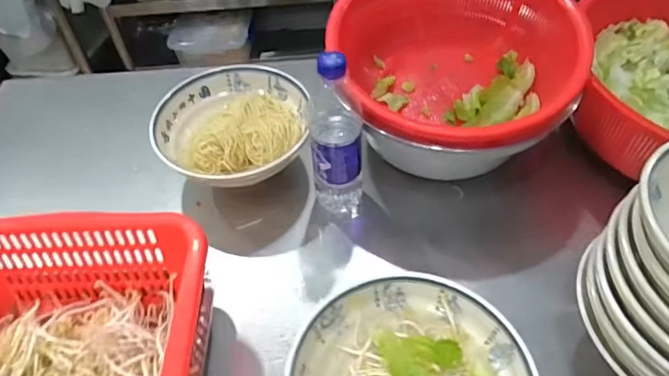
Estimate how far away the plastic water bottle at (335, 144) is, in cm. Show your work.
Edge pixels: (334, 51), (334, 214)
Real size ≈ 19.9 cm
Size in the image = 214 - 51 = 163 px
Focal length ≈ 480 px
Distance = focal length · real size / size in the image = 480 · 19.9 / 163 = 58.6 cm
